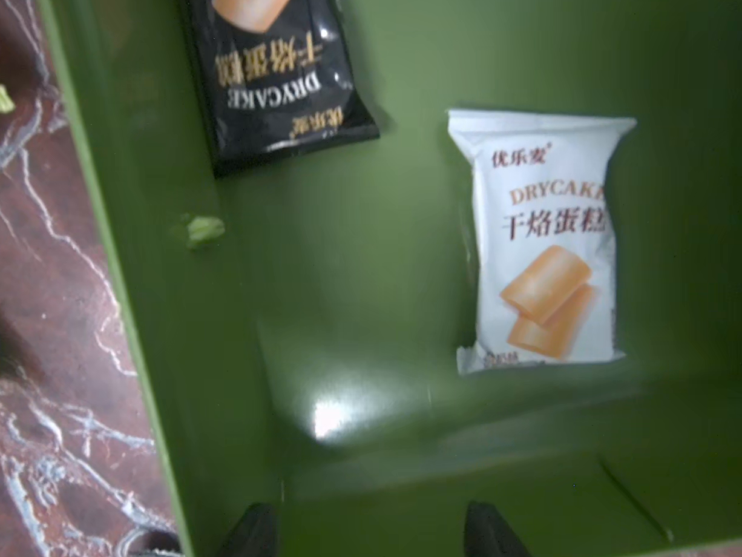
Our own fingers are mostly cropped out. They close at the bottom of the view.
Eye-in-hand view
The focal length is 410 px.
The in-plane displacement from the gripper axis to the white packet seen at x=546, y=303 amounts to 53 millimeters to the right and 29 millimeters up.
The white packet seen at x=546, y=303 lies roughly 78 millimeters from the fingertips.
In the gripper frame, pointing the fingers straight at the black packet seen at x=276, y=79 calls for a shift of 29 millimeters to the left and 86 millimeters up.
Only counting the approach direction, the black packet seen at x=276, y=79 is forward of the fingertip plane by 70 millimeters.
